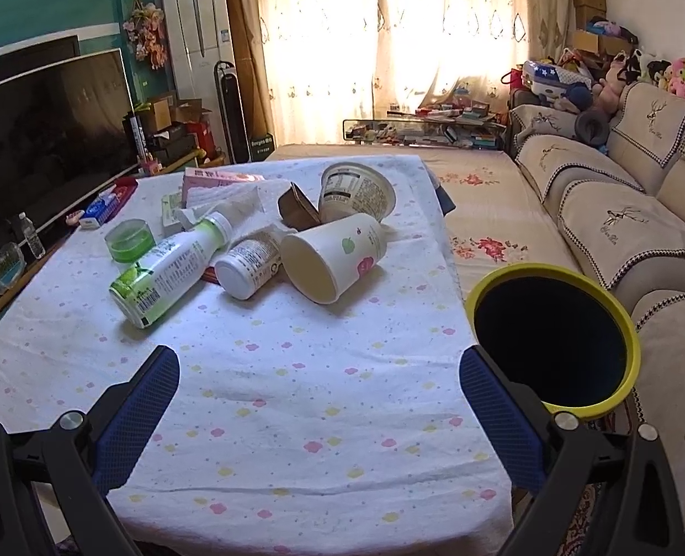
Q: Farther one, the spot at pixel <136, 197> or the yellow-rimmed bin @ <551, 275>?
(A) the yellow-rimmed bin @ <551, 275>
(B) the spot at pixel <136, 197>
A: (B)
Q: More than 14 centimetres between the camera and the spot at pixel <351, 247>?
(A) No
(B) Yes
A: (B)
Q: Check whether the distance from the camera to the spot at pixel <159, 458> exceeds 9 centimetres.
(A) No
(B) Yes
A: (B)
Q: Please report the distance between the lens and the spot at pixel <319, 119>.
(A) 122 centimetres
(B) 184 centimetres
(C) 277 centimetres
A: (C)
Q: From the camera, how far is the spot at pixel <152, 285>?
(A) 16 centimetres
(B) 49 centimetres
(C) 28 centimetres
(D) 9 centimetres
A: (C)
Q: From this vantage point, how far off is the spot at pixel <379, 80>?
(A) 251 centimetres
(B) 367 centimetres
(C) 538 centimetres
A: (A)
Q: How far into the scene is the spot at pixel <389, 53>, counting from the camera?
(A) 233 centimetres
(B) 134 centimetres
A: (A)
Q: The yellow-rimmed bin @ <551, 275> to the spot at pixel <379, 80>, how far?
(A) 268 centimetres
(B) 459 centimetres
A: (A)
